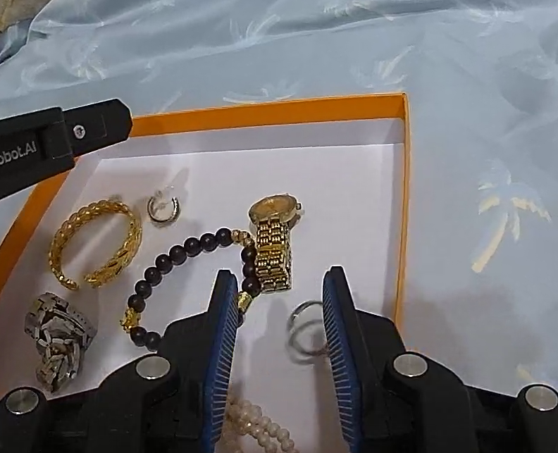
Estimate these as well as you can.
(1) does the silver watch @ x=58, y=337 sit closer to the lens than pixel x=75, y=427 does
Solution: no
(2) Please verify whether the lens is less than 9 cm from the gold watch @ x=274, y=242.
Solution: no
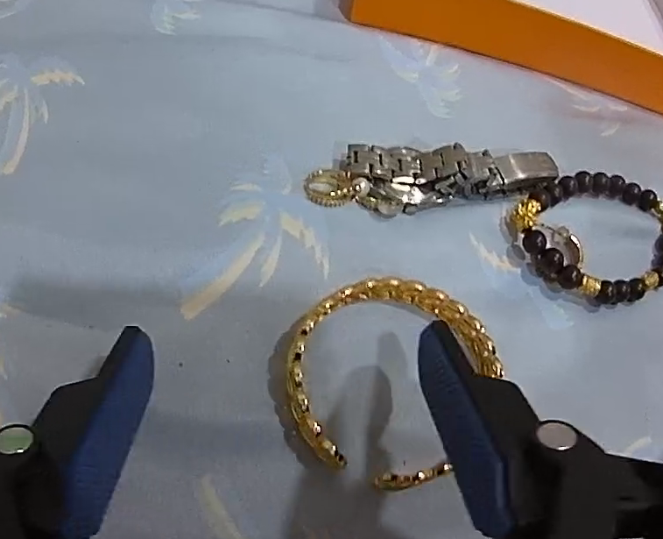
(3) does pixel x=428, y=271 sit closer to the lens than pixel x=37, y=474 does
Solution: no
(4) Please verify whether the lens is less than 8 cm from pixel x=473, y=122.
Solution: no
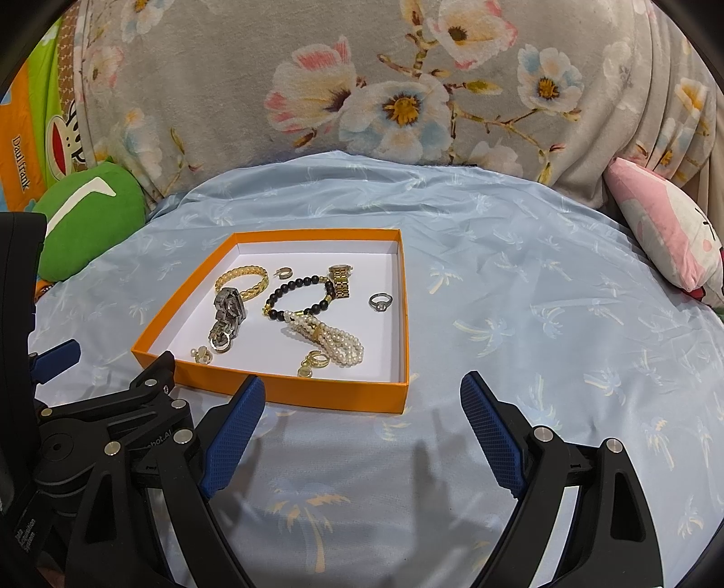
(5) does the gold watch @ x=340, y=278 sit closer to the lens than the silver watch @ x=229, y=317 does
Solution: no
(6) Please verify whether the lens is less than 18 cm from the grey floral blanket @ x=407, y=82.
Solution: no
